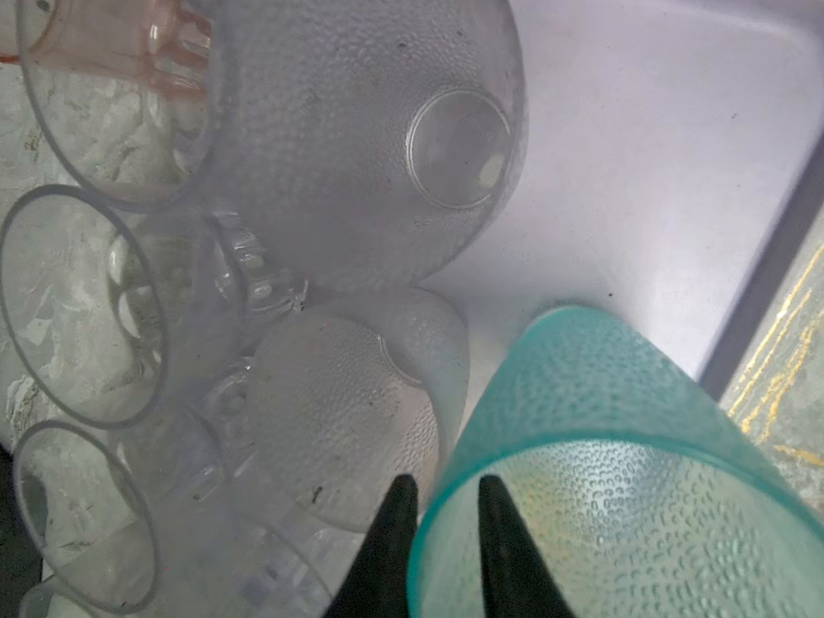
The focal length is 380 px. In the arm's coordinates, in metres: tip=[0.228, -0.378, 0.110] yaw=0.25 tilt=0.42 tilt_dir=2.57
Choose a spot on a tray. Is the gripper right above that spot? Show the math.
Tray: pixel (706, 78)
Going straight down, the gripper lands at: (507, 359)
Offset right in the picture ≈ 0.072 m
Offset up in the picture ≈ 0.111 m
Picture right, in the arm's axes = (cos(yaw), sin(yaw)) = (cos(0.25), sin(0.25)) = (0.969, 0.247)
Picture up, in the arm's axes = (-sin(yaw), cos(yaw)) = (-0.247, 0.969)
Move = offset right * picture right + offset up * picture up = 0.072 * (0.969, 0.247) + 0.111 * (-0.247, 0.969) = (0.042, 0.125) m
Target = tip + move = (0.228, -0.378) + (0.042, 0.125) = (0.270, -0.253) m
Distance to move = sqrt(0.042^2 + 0.125^2) = 0.132 m
Lined up (within 0.02 m)? 0.132 >= 0.02, so no
